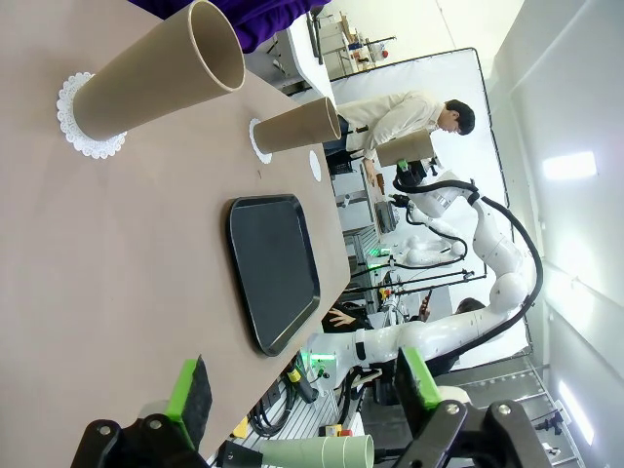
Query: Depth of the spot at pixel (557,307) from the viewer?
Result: About 324.8 cm.
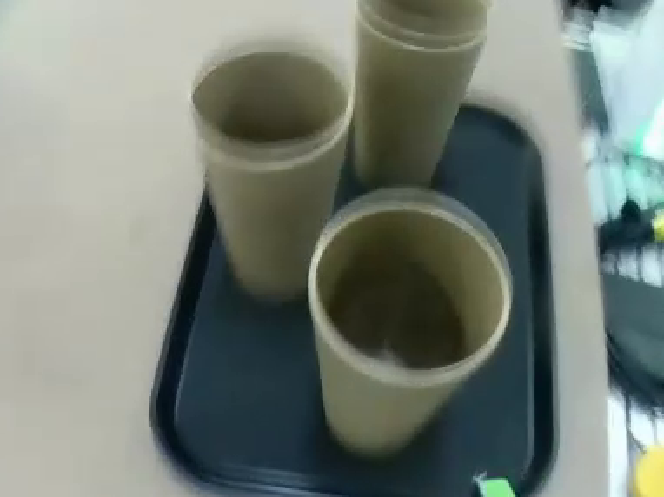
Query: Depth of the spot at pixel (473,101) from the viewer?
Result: About 54.9 cm.
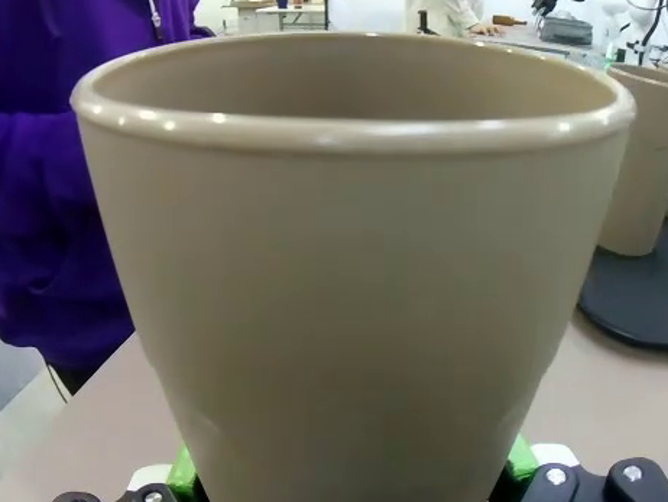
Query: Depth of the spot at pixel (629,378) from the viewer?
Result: About 29.1 cm.
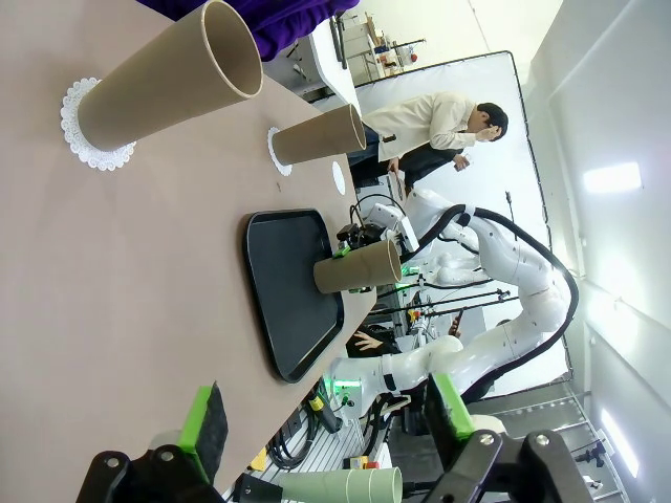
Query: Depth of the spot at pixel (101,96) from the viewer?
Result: About 25.3 cm.
